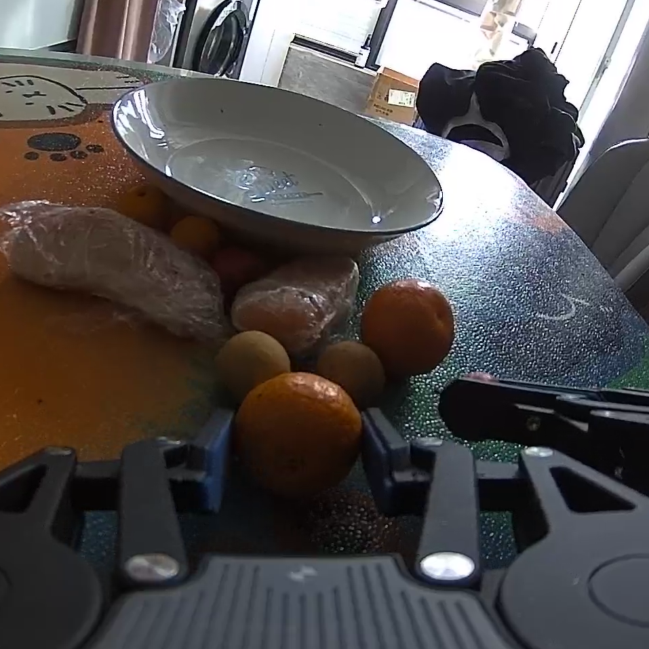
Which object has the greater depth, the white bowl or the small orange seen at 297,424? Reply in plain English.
The more distant is the white bowl.

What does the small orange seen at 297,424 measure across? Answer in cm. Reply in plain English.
Around 3.5 cm across.

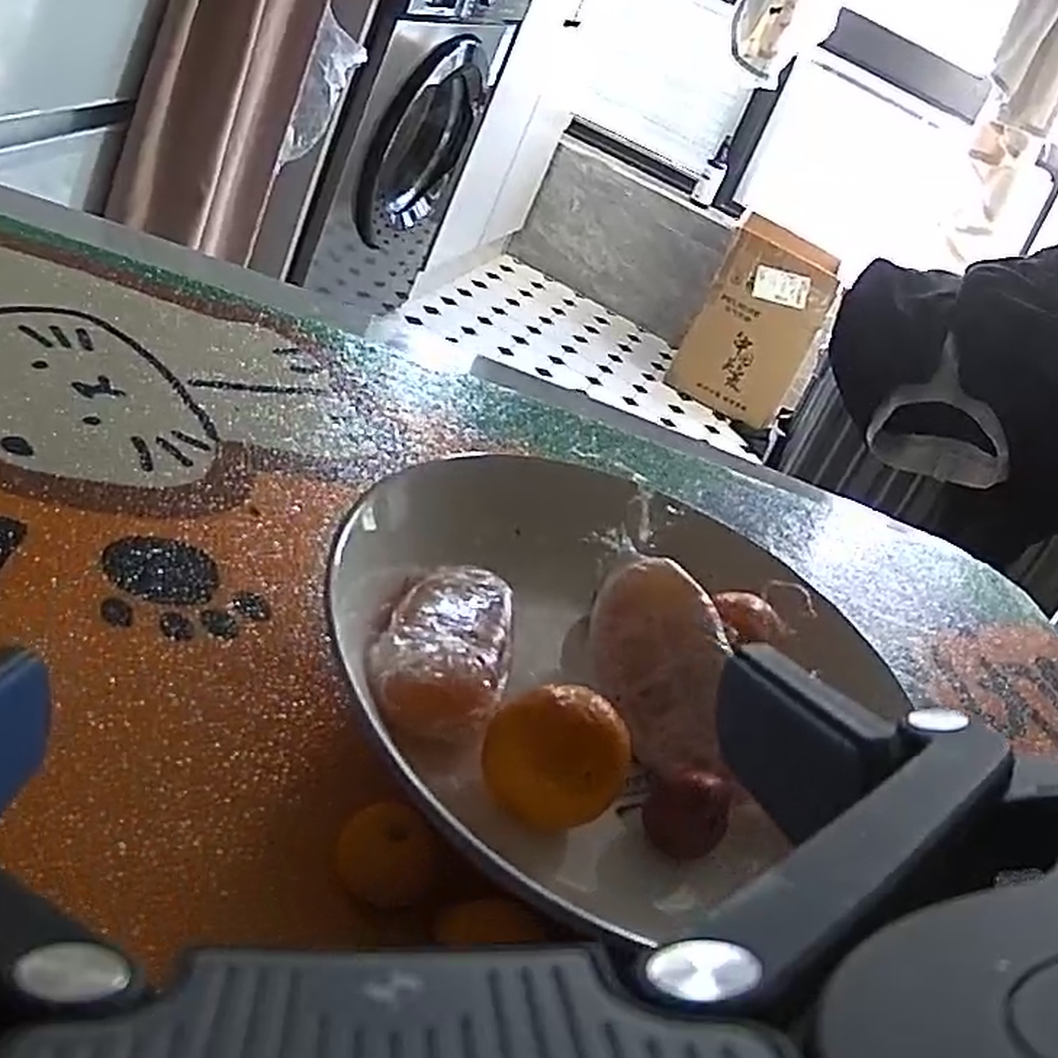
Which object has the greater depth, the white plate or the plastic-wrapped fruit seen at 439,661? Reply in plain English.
The more distant is the white plate.

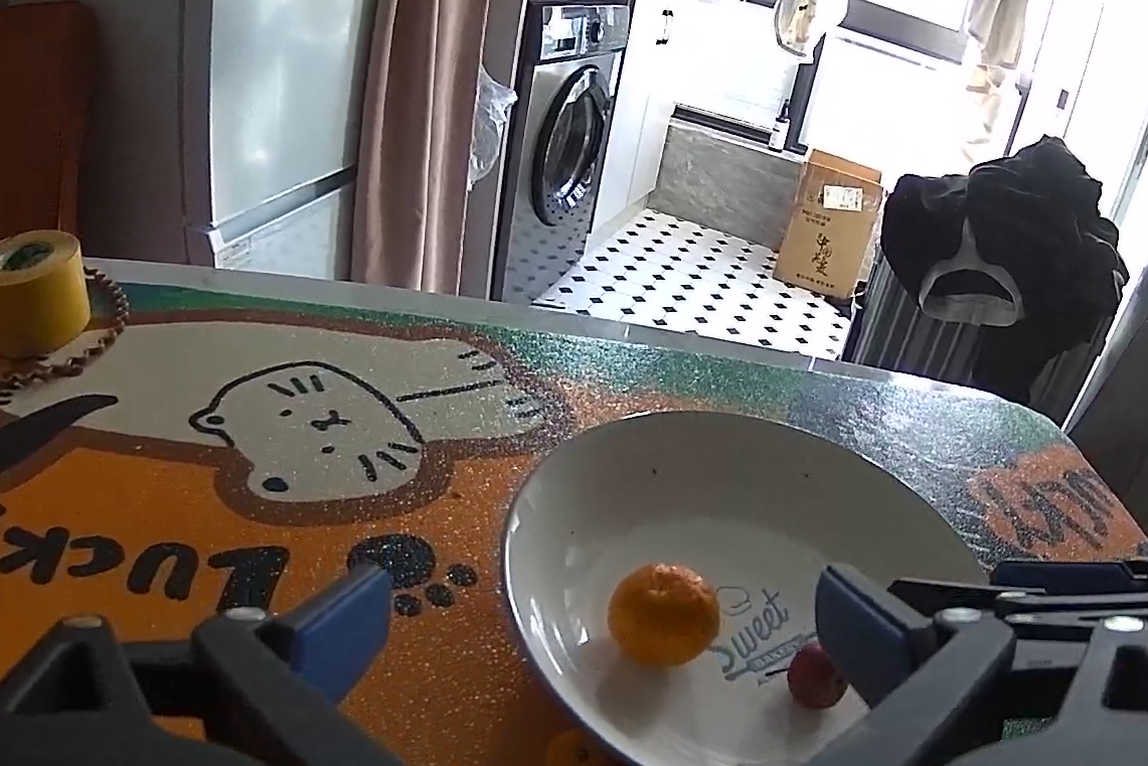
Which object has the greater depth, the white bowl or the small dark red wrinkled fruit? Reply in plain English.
The more distant is the white bowl.

